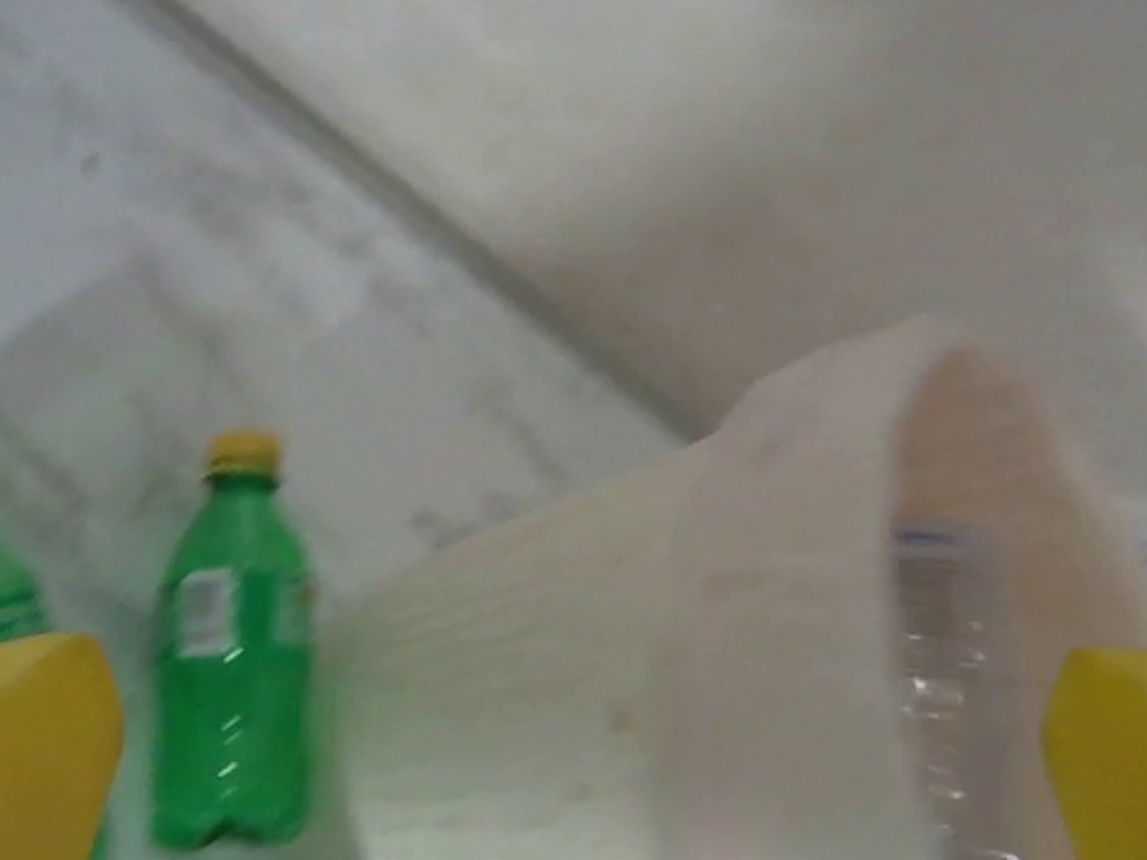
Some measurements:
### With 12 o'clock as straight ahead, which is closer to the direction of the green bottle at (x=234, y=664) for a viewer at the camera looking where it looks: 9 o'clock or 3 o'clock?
9 o'clock

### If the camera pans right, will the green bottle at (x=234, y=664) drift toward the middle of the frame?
no

